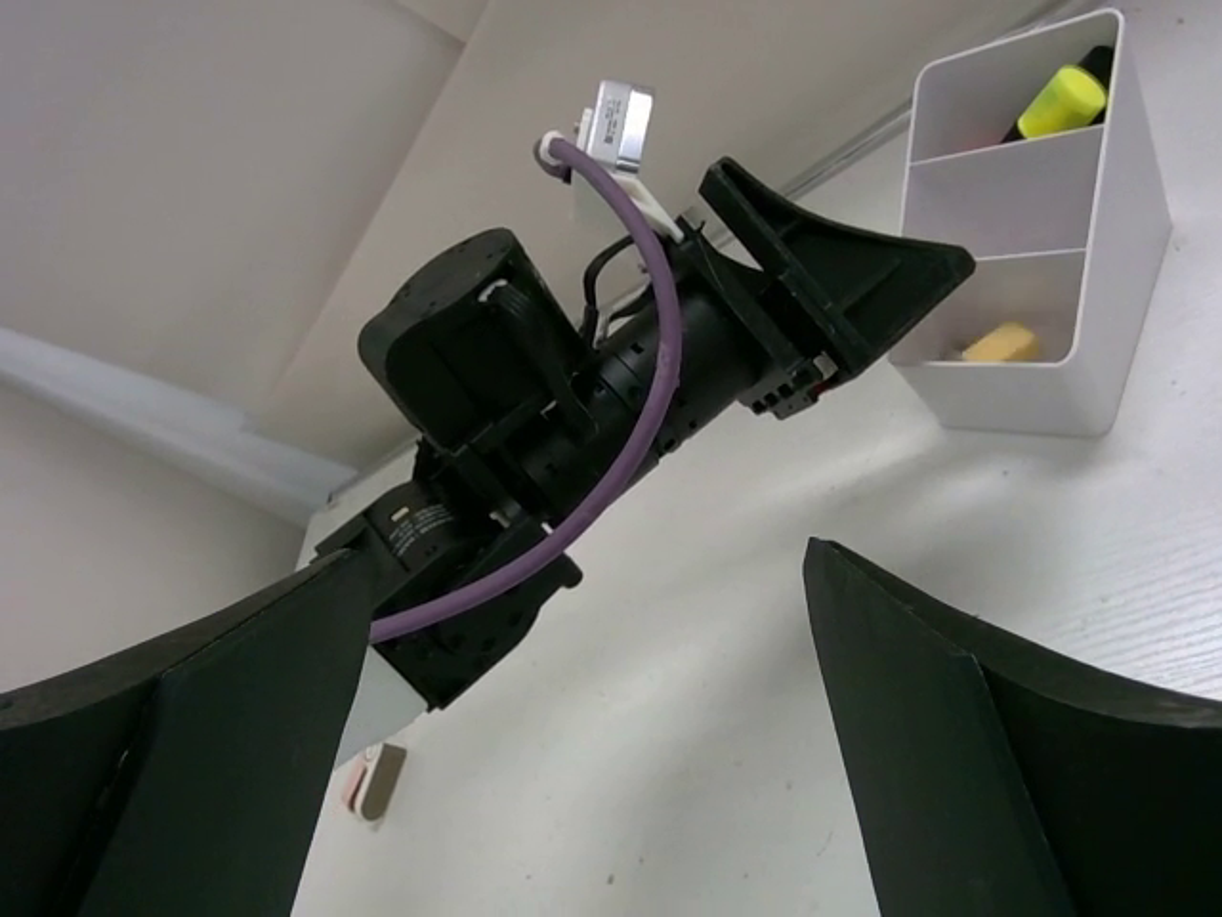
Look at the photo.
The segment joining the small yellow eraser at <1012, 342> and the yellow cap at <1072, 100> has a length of 11.5 cm.
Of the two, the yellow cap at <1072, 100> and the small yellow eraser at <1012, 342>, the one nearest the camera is the yellow cap.
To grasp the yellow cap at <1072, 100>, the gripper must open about 2.3 cm.
